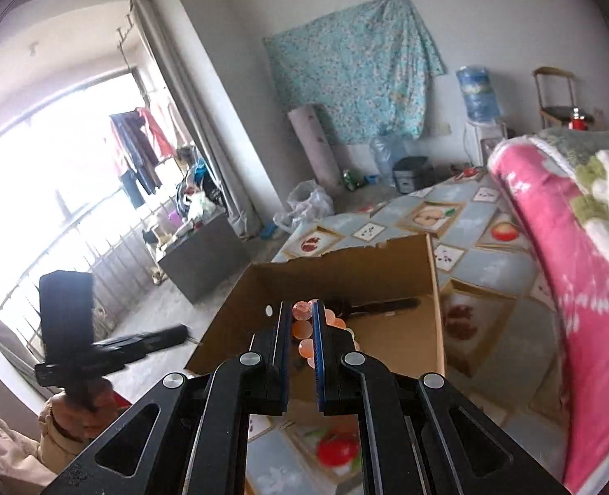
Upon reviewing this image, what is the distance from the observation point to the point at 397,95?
4.942ft

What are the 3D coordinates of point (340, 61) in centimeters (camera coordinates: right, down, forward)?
(26.0, -136.6, 148.9)

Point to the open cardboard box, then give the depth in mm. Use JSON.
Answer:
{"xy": [381, 344], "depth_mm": 315}

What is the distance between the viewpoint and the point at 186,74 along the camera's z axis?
139.9cm

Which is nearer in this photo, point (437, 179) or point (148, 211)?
point (437, 179)

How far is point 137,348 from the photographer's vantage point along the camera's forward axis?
166 millimetres

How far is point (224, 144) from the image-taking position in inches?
67.45

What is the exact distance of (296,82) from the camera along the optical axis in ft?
5.651

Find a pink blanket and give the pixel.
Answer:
(562, 273)

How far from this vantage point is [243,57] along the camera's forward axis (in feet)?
4.996

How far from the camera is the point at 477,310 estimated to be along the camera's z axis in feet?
0.909

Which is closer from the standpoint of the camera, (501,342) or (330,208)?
(501,342)

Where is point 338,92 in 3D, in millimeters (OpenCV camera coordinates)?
(258, -1179, 1663)

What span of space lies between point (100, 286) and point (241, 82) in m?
2.170

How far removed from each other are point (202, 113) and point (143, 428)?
1957 mm

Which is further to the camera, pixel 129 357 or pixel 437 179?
pixel 437 179

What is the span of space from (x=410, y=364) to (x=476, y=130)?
1645mm

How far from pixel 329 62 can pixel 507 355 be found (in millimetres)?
2003

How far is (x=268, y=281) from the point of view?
42.7cm

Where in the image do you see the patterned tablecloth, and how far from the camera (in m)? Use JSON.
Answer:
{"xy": [500, 348], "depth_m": 0.216}
